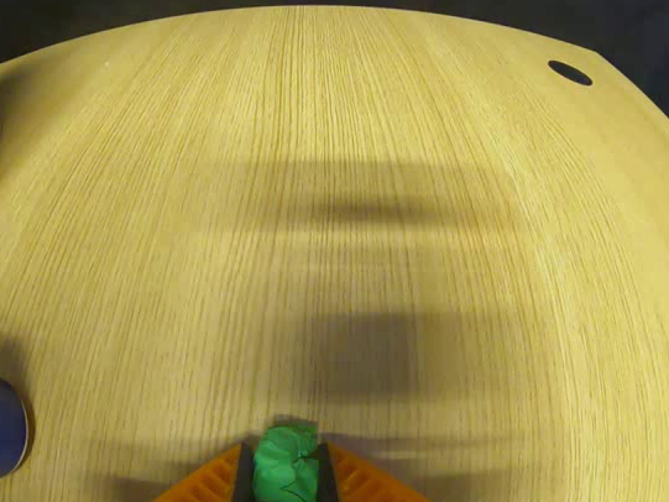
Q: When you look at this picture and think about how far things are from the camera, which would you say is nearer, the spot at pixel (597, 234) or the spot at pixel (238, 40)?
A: The spot at pixel (597, 234).
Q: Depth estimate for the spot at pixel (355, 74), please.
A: About 285 millimetres.
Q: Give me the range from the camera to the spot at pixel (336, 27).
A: About 348 millimetres.
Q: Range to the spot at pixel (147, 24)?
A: About 384 millimetres.
